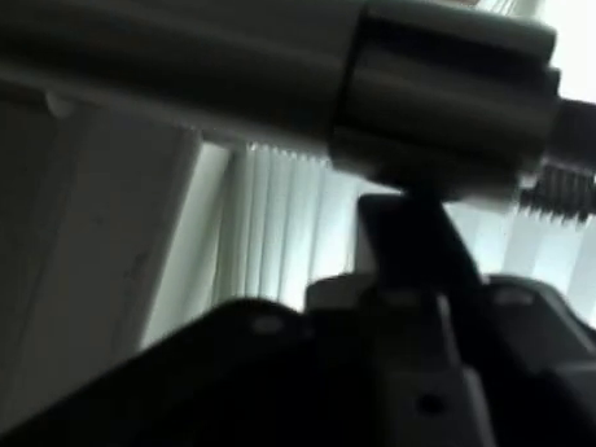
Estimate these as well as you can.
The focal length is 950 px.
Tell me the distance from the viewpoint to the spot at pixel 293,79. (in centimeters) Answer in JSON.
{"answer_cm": 15.0}
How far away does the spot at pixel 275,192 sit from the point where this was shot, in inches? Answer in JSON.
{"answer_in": 18.7}
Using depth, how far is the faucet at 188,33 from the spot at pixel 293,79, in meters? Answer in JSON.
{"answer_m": 0.019}
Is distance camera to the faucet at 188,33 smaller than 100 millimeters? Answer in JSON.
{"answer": false}
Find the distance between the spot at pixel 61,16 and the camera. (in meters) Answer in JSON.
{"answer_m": 0.152}
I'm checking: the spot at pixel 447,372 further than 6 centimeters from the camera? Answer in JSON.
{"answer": true}
